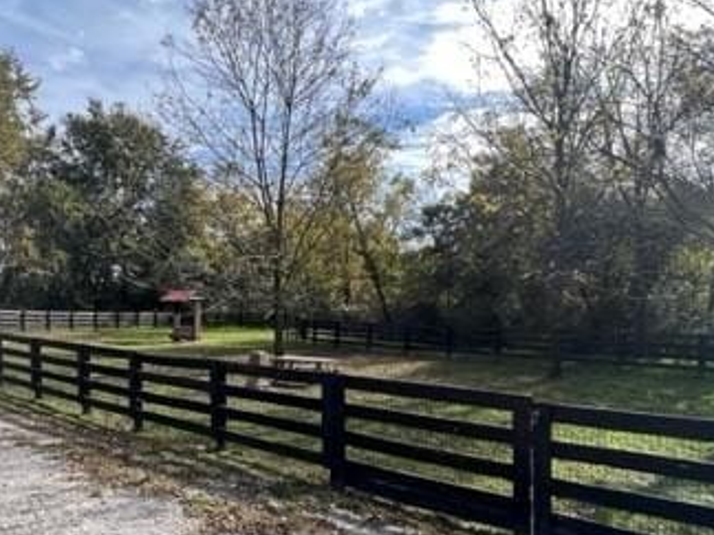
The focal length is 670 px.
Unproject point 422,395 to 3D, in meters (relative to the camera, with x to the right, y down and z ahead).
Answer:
(0.50, 1.00, 5.05)

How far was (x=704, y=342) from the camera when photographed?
1520cm

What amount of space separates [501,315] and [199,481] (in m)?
16.4

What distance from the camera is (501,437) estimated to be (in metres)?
4.47

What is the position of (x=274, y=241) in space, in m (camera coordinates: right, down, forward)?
(-1.50, -0.43, 12.15)

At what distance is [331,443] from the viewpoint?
18.4 feet

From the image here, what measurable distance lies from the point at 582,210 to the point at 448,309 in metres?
11.5

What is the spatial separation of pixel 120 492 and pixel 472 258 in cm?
1659

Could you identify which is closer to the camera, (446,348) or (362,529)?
(362,529)

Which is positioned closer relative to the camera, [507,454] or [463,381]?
[507,454]

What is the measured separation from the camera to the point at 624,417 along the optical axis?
3.96 m

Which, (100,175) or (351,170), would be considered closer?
(351,170)

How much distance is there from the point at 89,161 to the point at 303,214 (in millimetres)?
35687

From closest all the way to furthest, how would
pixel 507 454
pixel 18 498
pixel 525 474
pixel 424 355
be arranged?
pixel 525 474 → pixel 18 498 → pixel 507 454 → pixel 424 355

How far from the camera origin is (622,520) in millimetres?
4581

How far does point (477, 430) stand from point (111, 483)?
326 centimetres

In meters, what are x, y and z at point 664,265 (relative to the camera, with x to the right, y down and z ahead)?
(7.07, 0.01, 15.54)

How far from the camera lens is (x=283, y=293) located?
12263 millimetres

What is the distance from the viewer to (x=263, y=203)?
40.0 feet

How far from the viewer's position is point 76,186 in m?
42.6

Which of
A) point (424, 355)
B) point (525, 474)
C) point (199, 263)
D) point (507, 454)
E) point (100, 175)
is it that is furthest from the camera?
point (100, 175)

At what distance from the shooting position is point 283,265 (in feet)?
39.7

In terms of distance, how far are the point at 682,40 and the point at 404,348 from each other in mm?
14673
